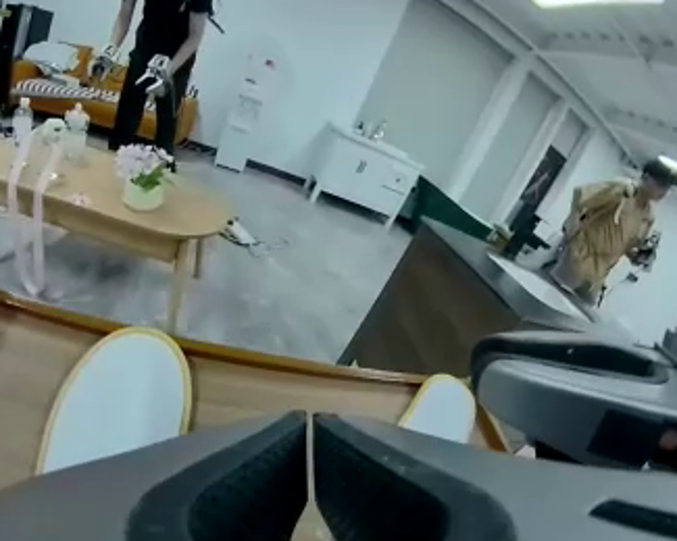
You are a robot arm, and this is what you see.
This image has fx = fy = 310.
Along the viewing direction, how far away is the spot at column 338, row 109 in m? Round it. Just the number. 3.1
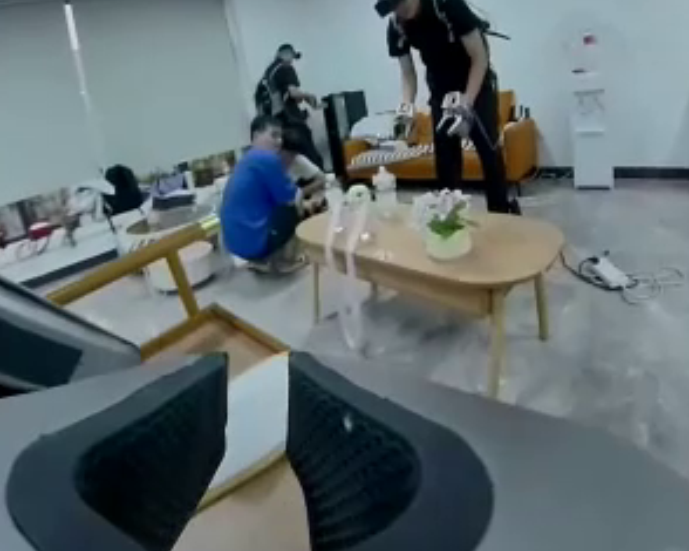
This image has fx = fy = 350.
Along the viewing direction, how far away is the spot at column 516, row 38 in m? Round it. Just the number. 2.5
